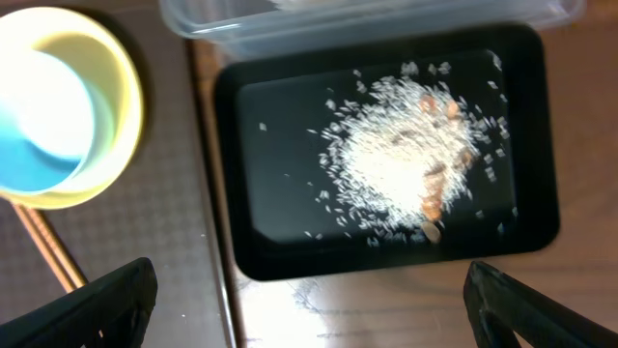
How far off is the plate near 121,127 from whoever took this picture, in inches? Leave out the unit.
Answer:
12.0
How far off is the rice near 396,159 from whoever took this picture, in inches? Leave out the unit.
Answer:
11.5
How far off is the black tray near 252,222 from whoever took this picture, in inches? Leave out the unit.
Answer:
12.0
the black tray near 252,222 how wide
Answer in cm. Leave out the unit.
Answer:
27.3
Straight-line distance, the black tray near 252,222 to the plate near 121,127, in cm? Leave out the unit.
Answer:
15.9
